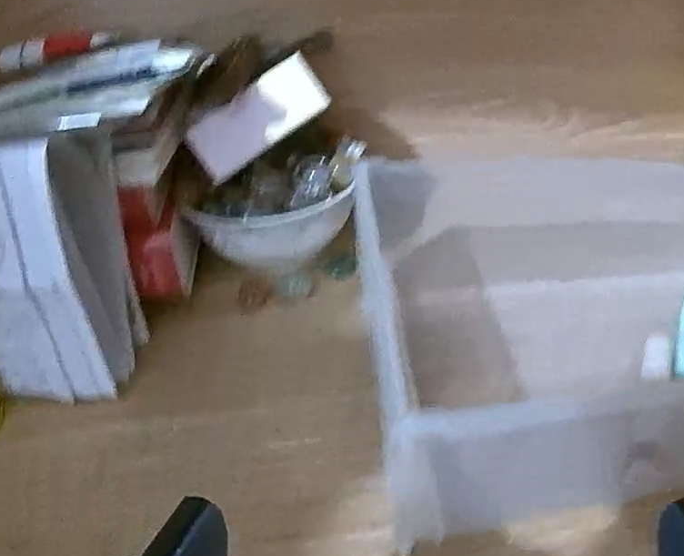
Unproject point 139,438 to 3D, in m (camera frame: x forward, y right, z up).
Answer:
(0.239, -0.096, -0.070)

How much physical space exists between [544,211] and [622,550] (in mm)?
176

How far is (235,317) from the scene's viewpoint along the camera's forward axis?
30.4 cm

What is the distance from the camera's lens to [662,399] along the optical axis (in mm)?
139

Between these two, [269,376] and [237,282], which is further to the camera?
[237,282]

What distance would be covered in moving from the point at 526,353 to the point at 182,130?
0.696 feet

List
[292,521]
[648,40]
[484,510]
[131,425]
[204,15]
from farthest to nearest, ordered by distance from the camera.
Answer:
[648,40] → [204,15] → [131,425] → [292,521] → [484,510]

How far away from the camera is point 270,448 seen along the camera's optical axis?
0.753 feet

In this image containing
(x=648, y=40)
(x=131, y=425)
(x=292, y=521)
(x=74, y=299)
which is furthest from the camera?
(x=648, y=40)

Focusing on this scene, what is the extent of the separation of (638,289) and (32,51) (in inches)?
15.77

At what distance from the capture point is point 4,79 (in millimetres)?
300

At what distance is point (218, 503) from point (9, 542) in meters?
0.10

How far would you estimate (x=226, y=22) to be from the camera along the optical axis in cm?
31.6

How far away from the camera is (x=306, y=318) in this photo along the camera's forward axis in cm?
29.8

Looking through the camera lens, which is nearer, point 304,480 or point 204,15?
point 304,480

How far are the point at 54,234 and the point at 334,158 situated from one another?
16.2 centimetres

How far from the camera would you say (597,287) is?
11.77 inches

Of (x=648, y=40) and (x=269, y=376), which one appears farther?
(x=648, y=40)

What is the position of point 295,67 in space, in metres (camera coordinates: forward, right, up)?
(0.275, -0.027, 0.109)

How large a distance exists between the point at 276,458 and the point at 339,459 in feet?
0.09

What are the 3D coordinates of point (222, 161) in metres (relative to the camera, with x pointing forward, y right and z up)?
(0.286, -0.064, 0.061)

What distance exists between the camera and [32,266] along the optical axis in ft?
0.69

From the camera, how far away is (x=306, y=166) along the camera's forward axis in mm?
303
